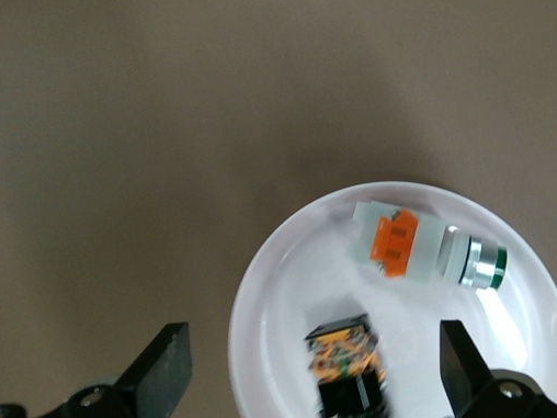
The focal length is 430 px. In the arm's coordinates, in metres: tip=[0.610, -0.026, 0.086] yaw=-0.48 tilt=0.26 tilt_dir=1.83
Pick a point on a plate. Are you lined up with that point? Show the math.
Plate: at (302, 282)
Going straight down, the gripper lands at: (349, 286)
Offset right in the picture ≈ -0.028 m
Offset up in the picture ≈ 0.002 m
Picture right, in the arm's axes = (cos(yaw), sin(yaw)) = (cos(-0.48), sin(-0.48)) = (0.887, -0.462)
Picture up, in the arm's axes = (-sin(yaw), cos(yaw)) = (0.462, 0.887)
Move = offset right × picture right + offset up × picture up = -0.028 × (0.887, -0.462) + 0.002 × (0.462, 0.887) = (-0.024, 0.015) m
Target = tip + move = (0.610, -0.026) + (-0.024, 0.015) = (0.586, -0.011) m
Distance to move = √((-0.024)² + 0.015²) = 0.028 m
Lined up (within 0.02 m)? 0.028 ≥ 0.02, so no
